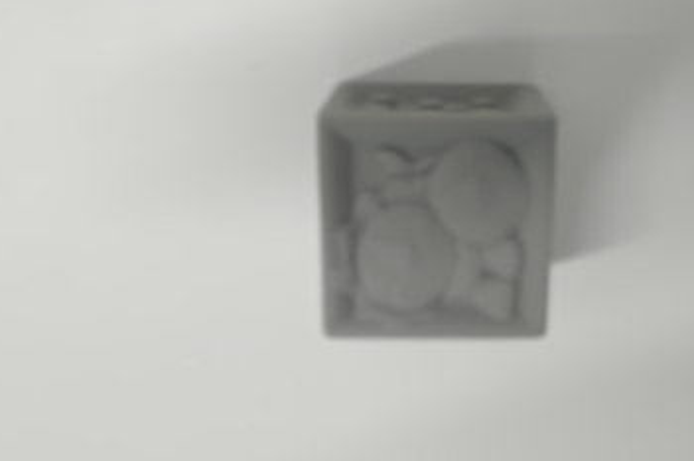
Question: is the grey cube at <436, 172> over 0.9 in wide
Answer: yep

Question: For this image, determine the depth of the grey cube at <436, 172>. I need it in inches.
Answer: The grey cube at <436, 172> appears at a camera distance of 9.0 in.

